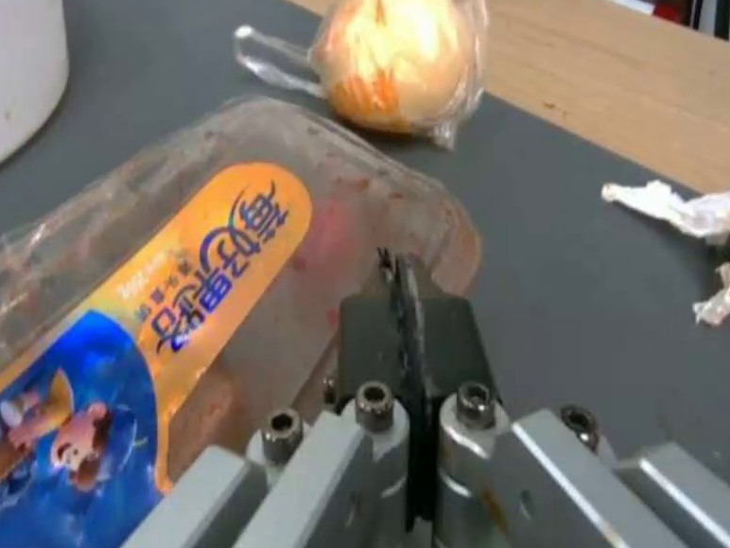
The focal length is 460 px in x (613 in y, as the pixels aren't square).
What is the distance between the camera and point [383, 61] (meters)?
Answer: about 0.218 m
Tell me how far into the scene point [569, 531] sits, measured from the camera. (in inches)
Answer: about 2.6 in
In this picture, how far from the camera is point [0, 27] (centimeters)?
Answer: about 18.3 cm
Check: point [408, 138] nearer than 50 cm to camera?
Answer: yes
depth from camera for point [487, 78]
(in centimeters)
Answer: about 31.2 cm
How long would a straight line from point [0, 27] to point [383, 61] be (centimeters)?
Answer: about 16.0 cm
